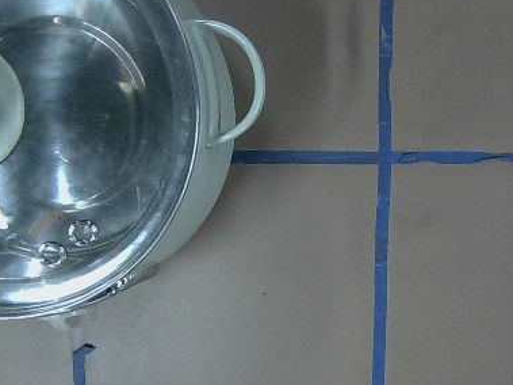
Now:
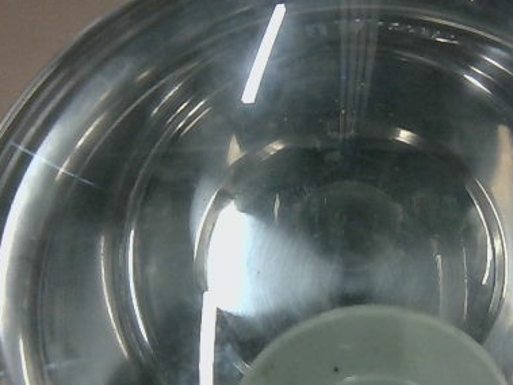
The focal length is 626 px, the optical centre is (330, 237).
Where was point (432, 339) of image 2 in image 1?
out of view
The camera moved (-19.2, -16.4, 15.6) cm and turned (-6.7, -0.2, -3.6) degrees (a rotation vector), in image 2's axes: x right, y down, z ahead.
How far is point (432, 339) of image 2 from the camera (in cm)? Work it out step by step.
Same point in image 1: out of view, so can't triangulate
Depth ≈ 15.1 cm
